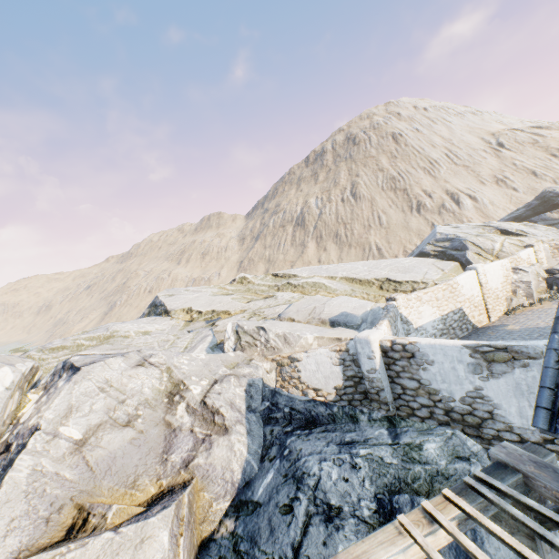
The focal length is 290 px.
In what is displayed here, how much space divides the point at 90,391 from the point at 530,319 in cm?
1920

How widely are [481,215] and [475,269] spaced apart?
37.5 meters

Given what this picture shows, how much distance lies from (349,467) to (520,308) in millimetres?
16506

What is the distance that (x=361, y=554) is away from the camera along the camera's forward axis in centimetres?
258

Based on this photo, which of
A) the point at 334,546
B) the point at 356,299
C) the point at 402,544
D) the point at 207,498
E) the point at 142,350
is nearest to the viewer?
the point at 402,544

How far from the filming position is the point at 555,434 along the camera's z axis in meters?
2.86

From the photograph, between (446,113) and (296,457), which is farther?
(446,113)

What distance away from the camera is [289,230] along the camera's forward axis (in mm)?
69959

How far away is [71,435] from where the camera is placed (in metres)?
6.21

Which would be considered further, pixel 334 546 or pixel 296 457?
pixel 296 457

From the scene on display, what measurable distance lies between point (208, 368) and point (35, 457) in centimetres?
403

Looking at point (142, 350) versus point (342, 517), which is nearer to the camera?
point (342, 517)

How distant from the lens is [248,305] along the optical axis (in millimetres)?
16997

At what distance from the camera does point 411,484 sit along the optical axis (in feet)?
18.1

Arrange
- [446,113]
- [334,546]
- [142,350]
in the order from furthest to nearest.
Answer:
[446,113], [142,350], [334,546]

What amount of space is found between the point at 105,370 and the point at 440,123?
89074mm

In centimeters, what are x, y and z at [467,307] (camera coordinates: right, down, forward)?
(1010, 149, 1554)

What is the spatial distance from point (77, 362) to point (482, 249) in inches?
934

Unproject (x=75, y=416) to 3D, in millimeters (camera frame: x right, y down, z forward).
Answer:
(-4492, 3009, 6497)

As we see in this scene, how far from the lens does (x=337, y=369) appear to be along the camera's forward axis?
905cm

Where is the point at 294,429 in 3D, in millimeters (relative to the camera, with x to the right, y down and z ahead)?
(358, 3577, 7003)

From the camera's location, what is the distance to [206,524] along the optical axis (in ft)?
18.6

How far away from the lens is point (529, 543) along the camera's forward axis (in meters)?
2.95
